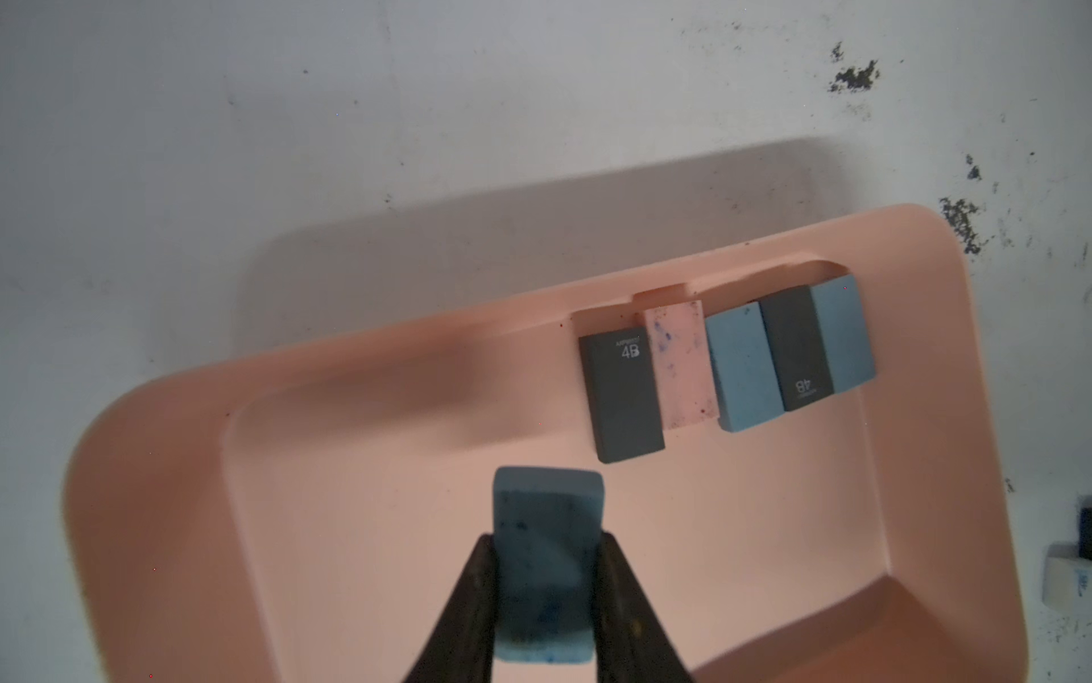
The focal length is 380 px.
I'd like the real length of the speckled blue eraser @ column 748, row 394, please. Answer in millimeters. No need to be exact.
approx. 44 mm
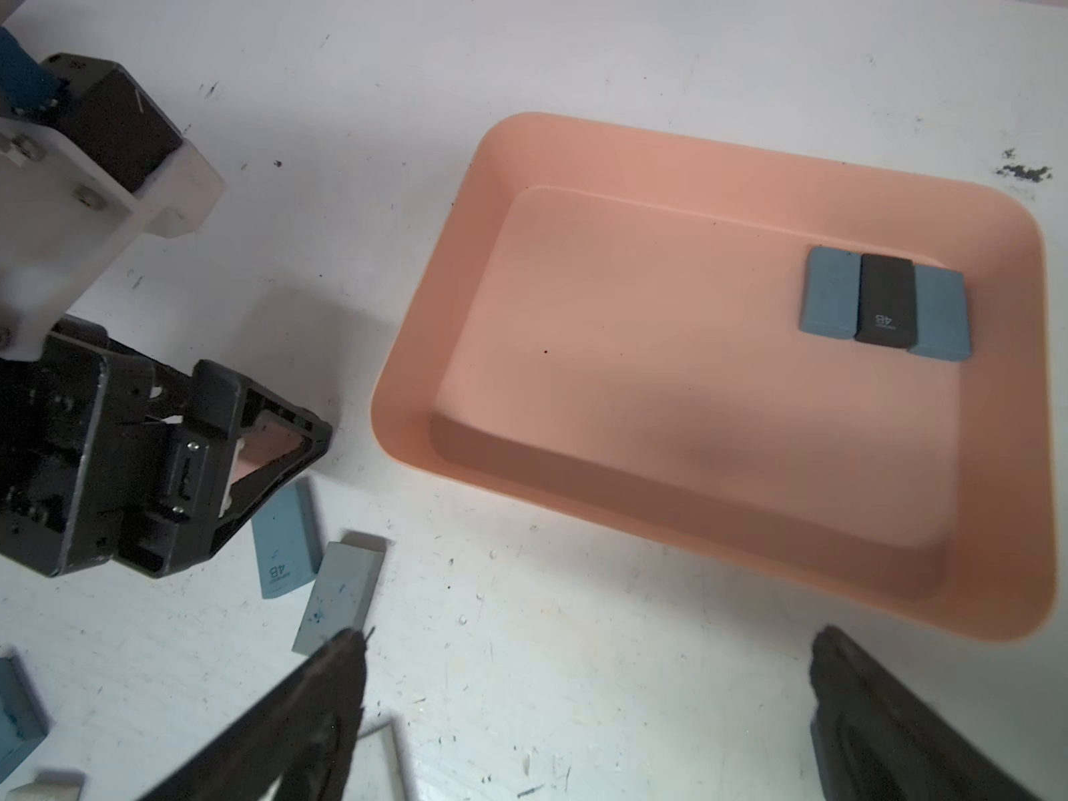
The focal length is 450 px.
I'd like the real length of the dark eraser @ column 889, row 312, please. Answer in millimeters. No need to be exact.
approx. 47 mm
